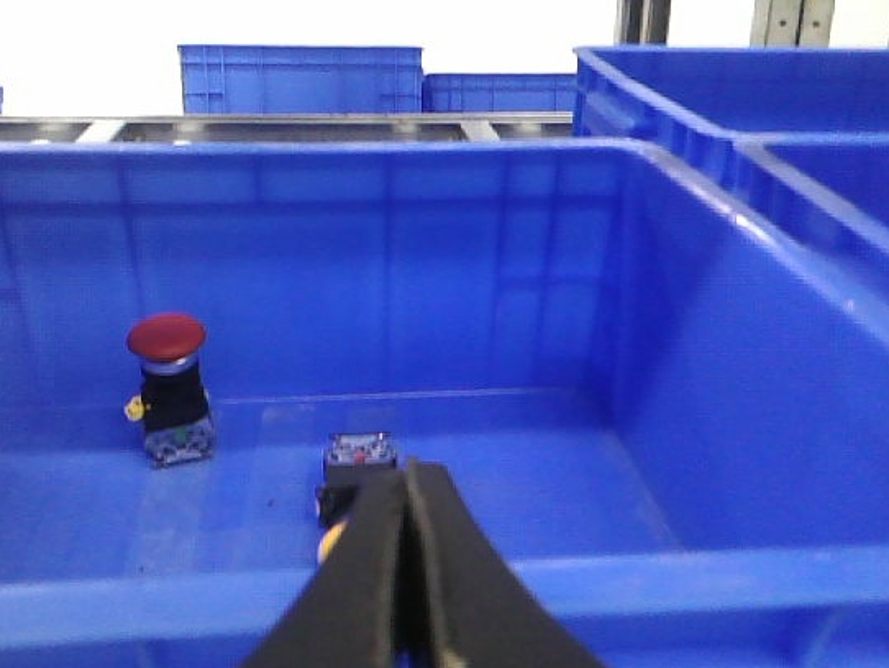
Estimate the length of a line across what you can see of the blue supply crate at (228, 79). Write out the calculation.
Actual size ≈ 36.1 cm
Edges: (182, 78), (420, 82)
Size in pixels = sqrt((420 - 182)^2 + (82 - 78)^2) = 238 px
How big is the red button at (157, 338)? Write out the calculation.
Actual size ≈ 3.6 cm
Edges: (128, 338), (204, 338)
Size in pixels = 204 - 128 = 76 px
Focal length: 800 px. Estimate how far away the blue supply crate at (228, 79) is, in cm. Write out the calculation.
Distance = focal length * actual size / size in pixels = 800 * 36.1 / 238 = 121.3 cm
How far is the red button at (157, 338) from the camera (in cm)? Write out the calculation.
Distance = focal length * actual size / size in pixels = 800 * 3.6 / 76 = 37.9 cm
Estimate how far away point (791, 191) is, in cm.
37.2
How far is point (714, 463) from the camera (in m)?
0.342
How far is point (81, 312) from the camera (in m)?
0.440
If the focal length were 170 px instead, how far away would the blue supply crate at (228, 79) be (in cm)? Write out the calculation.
Distance = focal length * actual size / size in pixels = 170 * 36.1 / 238 = 25.8 cm
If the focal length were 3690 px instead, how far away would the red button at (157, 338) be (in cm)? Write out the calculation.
Distance = focal length * actual size / size in pixels = 3690 * 3.6 / 76 = 174.8 cm
